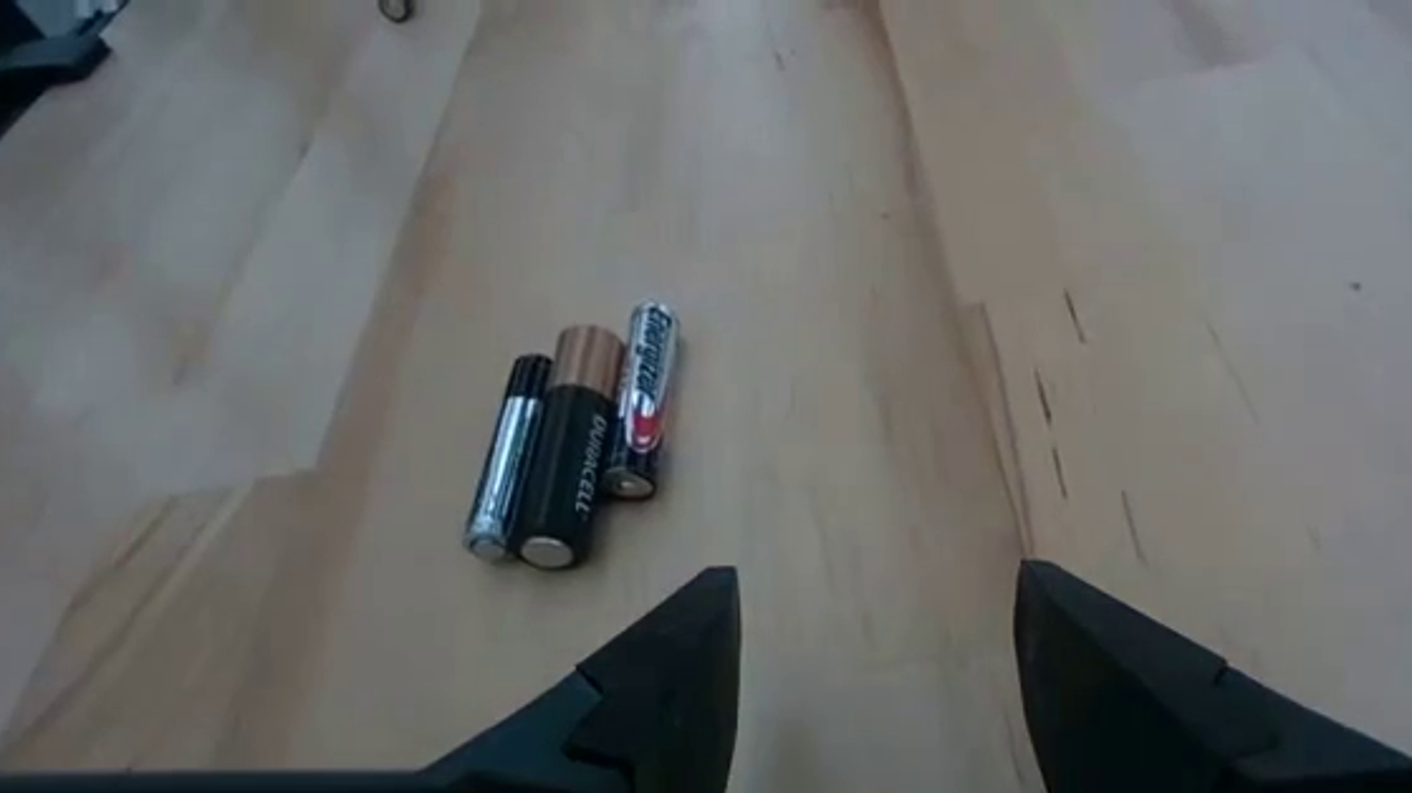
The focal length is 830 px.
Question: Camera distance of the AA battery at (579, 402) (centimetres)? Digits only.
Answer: 15.2

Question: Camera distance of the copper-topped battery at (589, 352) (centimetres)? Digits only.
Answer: 16.0

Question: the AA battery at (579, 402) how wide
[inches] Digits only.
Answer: 0.5

